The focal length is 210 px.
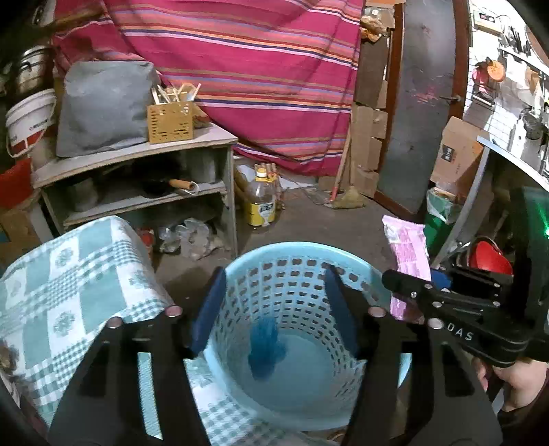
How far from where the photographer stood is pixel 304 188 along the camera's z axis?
1.609 metres

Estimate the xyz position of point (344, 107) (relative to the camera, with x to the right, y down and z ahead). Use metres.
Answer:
(0.485, -0.767, 1.268)

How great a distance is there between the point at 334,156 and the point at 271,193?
0.678 meters

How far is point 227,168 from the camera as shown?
723mm

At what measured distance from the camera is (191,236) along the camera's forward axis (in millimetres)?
884

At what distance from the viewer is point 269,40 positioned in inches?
31.66

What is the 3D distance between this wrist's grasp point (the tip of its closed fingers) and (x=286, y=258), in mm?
182

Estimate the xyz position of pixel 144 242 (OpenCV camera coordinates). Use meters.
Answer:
(-0.563, 0.101, 0.791)

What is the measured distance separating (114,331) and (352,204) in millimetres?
1534

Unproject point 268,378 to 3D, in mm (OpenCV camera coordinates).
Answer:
(-10, 296, 312)

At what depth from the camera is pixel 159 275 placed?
0.820 meters

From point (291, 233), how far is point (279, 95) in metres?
0.762

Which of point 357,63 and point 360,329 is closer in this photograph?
point 360,329

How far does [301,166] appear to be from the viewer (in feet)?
4.467

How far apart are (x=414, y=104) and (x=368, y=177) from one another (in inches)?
26.93

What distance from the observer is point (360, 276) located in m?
0.289

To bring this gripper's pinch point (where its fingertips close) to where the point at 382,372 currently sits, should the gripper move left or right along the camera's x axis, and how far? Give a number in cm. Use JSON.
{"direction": "right", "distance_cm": 3.2}

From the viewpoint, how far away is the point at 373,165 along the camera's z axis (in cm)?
146.4

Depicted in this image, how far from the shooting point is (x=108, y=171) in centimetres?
63.1

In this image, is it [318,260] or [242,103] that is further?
[242,103]

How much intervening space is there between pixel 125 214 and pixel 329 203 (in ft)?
4.096

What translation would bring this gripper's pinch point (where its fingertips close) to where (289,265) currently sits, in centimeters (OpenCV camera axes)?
(2.3, 3.7, 18.7)

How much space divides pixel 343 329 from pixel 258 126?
1108 millimetres

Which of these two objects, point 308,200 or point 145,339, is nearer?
point 145,339

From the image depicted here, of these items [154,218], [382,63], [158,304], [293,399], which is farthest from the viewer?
[382,63]

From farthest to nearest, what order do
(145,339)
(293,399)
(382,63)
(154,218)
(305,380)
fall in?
(382,63), (154,218), (305,380), (293,399), (145,339)

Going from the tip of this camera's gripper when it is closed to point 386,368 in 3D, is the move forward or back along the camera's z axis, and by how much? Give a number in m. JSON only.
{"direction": "back", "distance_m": 0.086}
